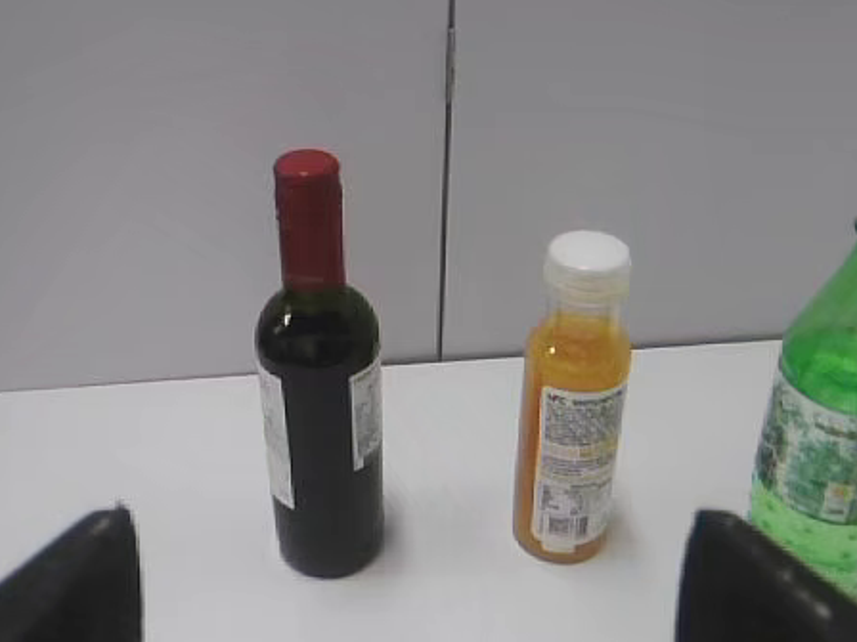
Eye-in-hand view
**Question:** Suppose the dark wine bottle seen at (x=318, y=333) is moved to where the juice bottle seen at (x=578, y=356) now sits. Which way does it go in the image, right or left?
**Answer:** right

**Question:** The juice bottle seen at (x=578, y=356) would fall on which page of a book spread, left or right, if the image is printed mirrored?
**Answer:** left

